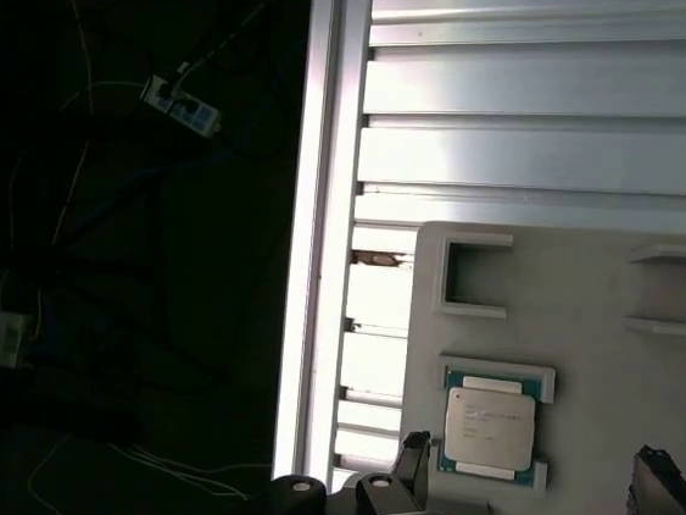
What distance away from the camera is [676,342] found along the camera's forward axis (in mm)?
227

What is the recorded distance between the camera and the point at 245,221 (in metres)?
1.118

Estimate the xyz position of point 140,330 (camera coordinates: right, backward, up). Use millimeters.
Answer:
(-491, -1167, -176)

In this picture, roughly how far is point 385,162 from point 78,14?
1.332 metres

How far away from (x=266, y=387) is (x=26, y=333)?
67.8 centimetres

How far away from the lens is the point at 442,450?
9.71 inches

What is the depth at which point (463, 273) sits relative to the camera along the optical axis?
10.00 inches

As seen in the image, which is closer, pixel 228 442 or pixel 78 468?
pixel 228 442

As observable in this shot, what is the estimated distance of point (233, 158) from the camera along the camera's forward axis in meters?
1.130

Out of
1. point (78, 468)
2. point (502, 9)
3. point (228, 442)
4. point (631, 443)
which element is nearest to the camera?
point (631, 443)

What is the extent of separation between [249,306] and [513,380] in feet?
3.015

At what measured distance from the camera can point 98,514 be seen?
1166 millimetres

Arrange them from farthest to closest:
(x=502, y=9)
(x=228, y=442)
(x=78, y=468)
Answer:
(x=78, y=468)
(x=228, y=442)
(x=502, y=9)

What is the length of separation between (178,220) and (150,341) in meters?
0.299

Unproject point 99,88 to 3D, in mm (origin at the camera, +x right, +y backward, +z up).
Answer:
(-612, -1224, 424)

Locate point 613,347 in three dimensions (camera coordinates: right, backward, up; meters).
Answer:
(0.133, -0.233, -0.044)

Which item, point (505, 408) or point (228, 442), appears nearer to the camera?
point (505, 408)

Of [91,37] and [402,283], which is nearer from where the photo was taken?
[402,283]

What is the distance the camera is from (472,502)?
24.3cm

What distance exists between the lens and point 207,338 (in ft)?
3.689

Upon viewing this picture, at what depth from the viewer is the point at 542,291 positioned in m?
0.243

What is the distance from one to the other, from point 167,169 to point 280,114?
30.8 cm

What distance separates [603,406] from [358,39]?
236mm
